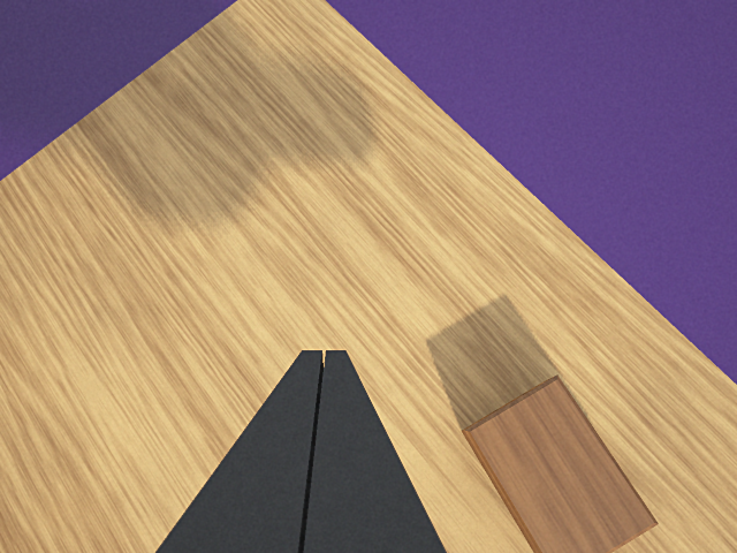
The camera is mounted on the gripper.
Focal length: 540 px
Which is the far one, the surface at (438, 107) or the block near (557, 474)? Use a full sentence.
Comparing how far the surface at (438, 107) and the block near (557, 474) are from the camera, the farther is the surface at (438, 107).
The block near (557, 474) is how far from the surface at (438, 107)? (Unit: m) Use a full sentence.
Between the surface at (438, 107) and the block near (557, 474), the distance is 0.178 m.
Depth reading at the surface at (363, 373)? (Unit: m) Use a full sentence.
The camera's distance to the surface at (363, 373) comes out to 0.242 m.
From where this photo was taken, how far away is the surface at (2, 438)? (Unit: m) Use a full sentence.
The surface at (2, 438) appears at a camera distance of 0.255 m.
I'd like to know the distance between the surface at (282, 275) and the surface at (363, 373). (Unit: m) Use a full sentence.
The distance from the surface at (282, 275) to the surface at (363, 373) is 0.061 m.
